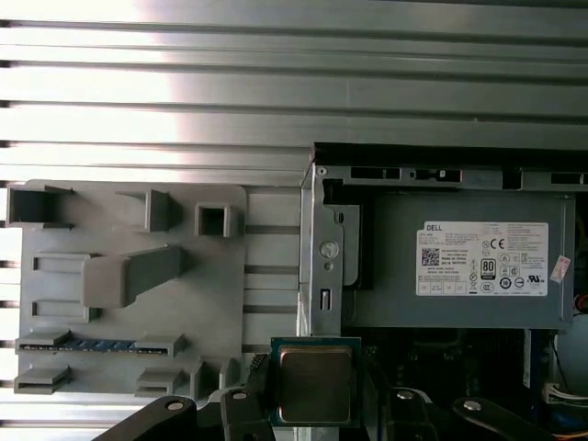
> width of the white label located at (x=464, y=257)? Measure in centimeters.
Roughly 4.1 cm.
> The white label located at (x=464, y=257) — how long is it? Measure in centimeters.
around 7.7 cm
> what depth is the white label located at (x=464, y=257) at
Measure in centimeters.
It's roughly 20.8 cm from the lens.
